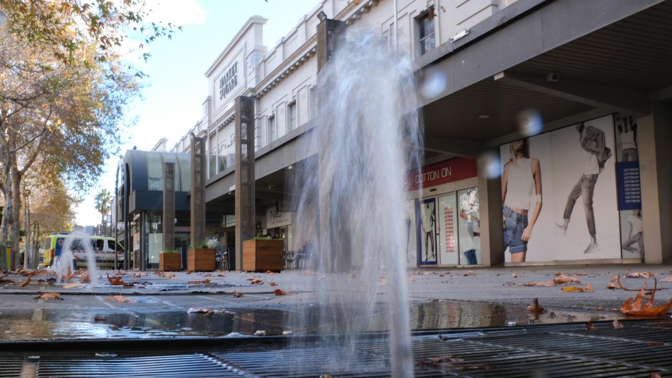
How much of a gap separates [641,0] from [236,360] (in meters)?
9.87

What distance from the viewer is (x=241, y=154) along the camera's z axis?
72.1 ft

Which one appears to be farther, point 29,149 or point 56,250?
point 56,250

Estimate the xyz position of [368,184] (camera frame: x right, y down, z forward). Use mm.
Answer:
(128, -20, 2457)

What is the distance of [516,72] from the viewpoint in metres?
13.3

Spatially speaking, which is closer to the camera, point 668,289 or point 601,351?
point 601,351

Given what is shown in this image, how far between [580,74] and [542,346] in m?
12.3

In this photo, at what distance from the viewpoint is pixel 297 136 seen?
77.0 ft

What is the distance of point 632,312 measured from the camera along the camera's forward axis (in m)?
3.86

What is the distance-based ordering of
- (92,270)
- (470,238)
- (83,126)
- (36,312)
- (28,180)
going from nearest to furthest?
(36,312) < (92,270) < (470,238) < (83,126) < (28,180)

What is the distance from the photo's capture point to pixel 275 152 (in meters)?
25.9

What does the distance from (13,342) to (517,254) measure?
59.4 ft

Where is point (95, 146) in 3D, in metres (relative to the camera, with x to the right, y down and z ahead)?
(-11.22, -1.97, 28.86)

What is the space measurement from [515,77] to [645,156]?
4.30 metres

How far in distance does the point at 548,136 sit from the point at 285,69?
60.6 ft

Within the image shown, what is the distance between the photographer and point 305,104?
3216cm

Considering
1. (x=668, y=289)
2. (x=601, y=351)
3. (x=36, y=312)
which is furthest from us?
(x=668, y=289)

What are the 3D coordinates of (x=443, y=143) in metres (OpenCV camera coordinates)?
(3.50, -1.47, 20.05)

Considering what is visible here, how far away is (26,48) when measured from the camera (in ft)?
76.8

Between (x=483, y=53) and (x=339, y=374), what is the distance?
12556 millimetres

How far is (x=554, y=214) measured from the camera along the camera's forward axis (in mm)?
17844

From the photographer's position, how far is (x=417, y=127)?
8.45 ft

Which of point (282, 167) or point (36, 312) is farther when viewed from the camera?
point (282, 167)
